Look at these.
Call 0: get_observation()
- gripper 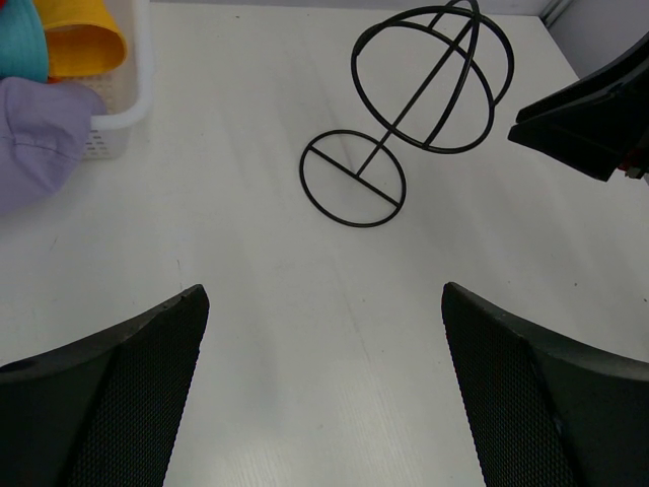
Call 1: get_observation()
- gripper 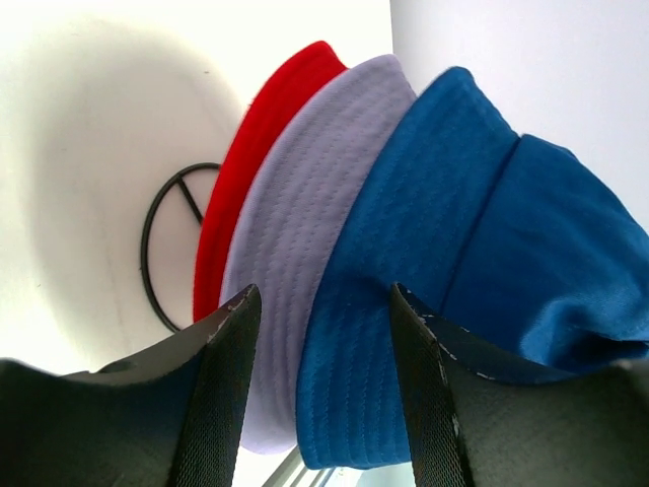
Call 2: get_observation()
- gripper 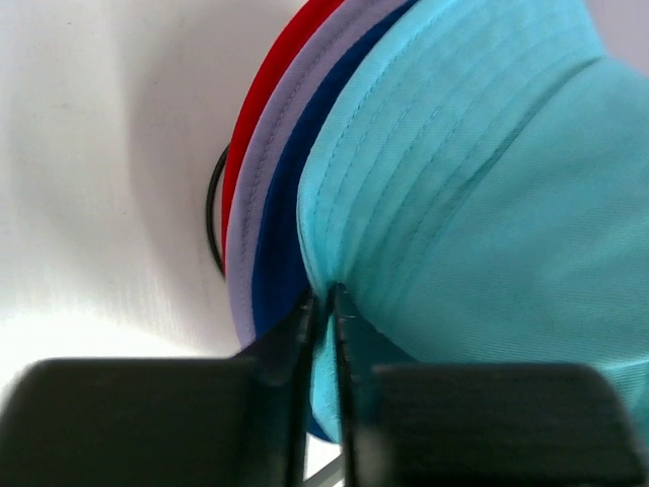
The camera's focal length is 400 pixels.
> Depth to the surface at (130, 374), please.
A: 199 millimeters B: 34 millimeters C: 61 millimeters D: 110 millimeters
B
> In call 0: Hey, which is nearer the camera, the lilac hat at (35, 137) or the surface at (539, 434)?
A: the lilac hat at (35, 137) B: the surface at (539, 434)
B
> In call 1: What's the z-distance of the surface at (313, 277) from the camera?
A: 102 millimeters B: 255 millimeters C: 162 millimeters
C
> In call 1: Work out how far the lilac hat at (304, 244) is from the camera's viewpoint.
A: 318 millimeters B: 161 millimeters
B
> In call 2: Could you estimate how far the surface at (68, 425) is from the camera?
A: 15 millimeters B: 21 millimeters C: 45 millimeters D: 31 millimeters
D
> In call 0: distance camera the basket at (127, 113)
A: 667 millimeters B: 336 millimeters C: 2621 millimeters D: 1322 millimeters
B
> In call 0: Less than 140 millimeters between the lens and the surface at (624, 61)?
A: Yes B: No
B
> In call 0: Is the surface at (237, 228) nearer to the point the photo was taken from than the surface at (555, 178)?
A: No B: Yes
B
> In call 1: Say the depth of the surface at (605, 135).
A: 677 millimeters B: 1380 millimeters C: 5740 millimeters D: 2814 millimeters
A
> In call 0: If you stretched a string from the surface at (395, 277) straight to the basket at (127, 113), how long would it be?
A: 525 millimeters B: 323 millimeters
B
